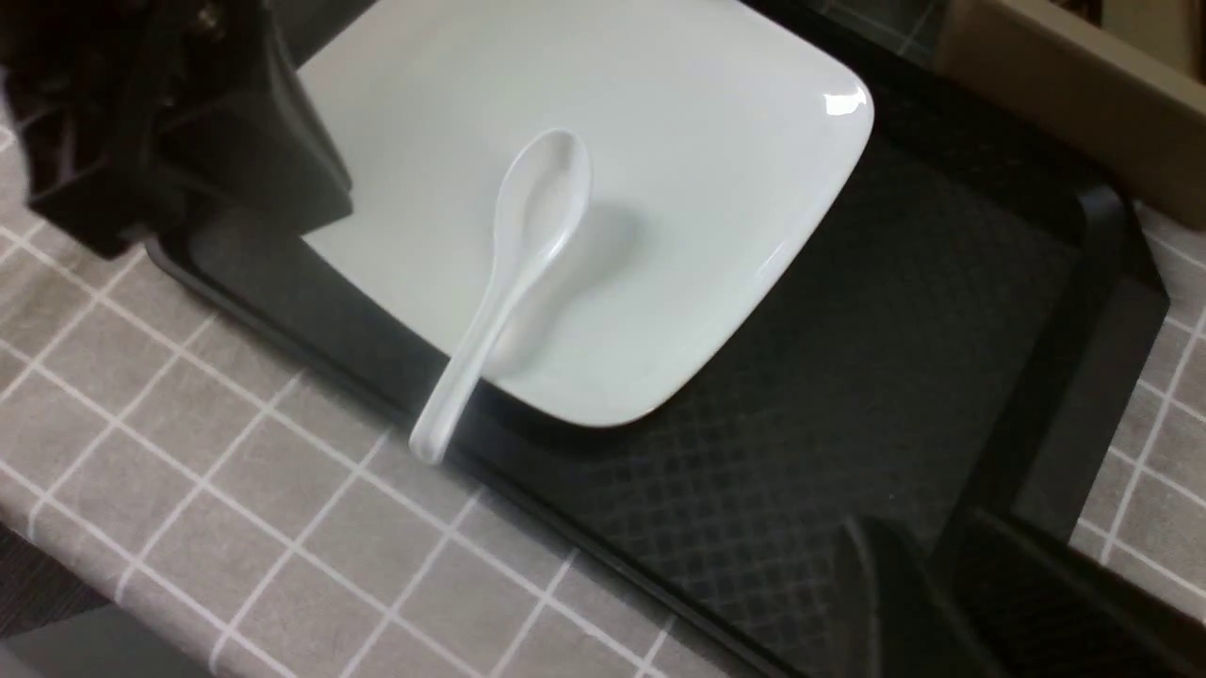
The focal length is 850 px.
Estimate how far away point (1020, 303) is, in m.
0.41
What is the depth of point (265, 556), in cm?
35.1
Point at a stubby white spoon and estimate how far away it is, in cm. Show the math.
Pixel: (546, 182)
Opposite edges: (425, 462), (571, 133)
Size in the image = √((571 − 425)² + (462 − 133)²) = 360 px
Real size ≈ 16.1 cm
Distance = focal length × real size / size in the image = 850 × 16.1 / 360 = 38.0 cm
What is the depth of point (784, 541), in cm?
36.5
